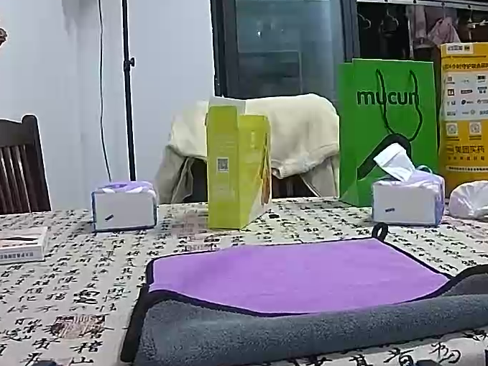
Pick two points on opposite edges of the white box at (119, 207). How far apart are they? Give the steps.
Real span ≈ 10.4 cm
Endpoints: (92, 209), (157, 205)
Apparent span = √((157 − 92)² + (209 − 205)²) = 65 px
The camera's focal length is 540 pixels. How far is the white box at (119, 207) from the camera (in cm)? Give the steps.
Depth = focal length × real span ÷ apparent span = 540 × 10.4 ÷ 65 = 86.4 cm
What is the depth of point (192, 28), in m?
2.299
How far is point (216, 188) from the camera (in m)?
0.814
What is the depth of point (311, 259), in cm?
59.9
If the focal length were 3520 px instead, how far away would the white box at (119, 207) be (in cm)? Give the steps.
Depth = focal length × real span ÷ apparent span = 3520 × 10.4 ÷ 65 = 563.2 cm
